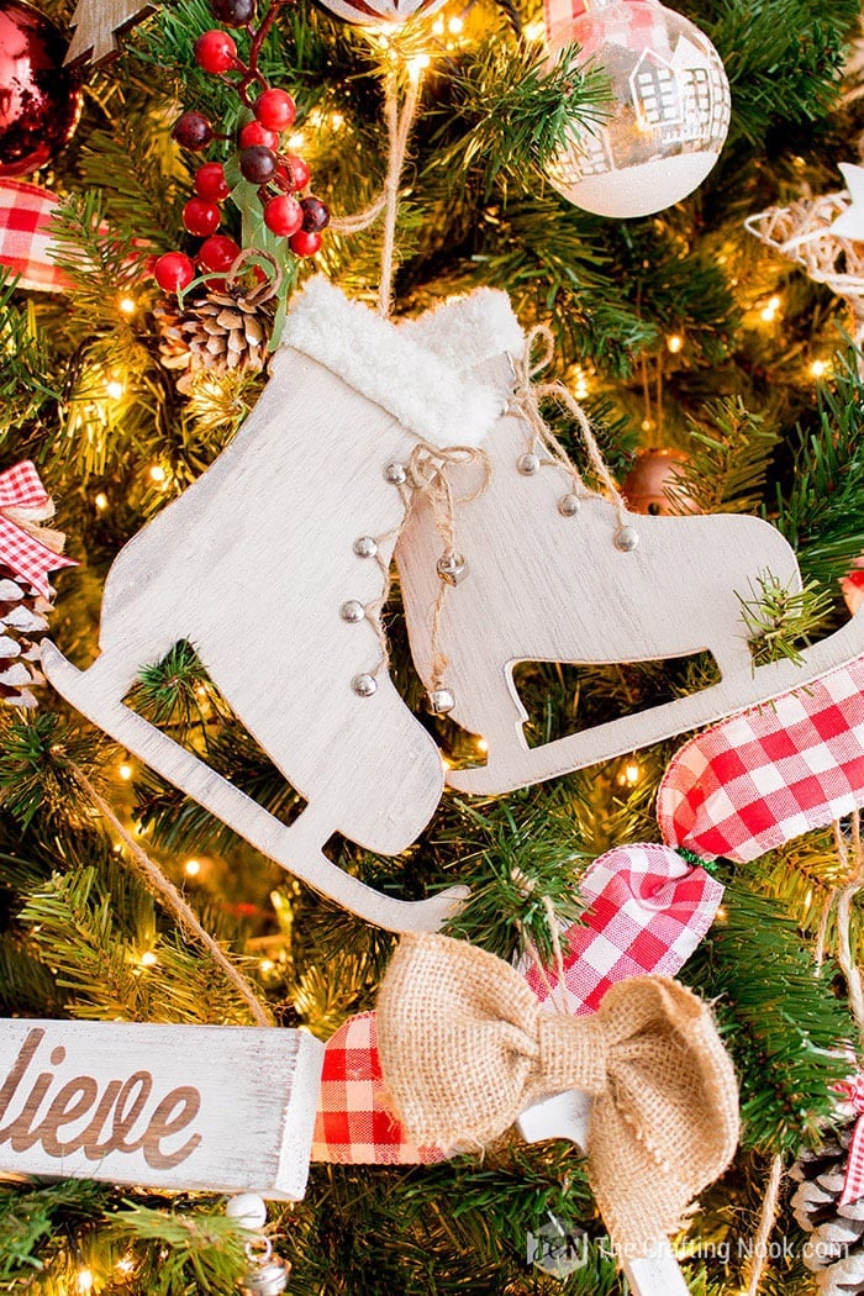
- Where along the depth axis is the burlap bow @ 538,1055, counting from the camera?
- 16.3 in
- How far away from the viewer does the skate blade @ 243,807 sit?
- 18.4 in
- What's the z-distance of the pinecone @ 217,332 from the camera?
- 18.3 in
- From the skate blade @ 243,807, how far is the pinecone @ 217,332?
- 5.7 in
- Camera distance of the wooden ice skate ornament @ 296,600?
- 18.6 in
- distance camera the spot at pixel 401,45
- 18.7 in
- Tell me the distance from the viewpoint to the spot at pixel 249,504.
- 18.5 in
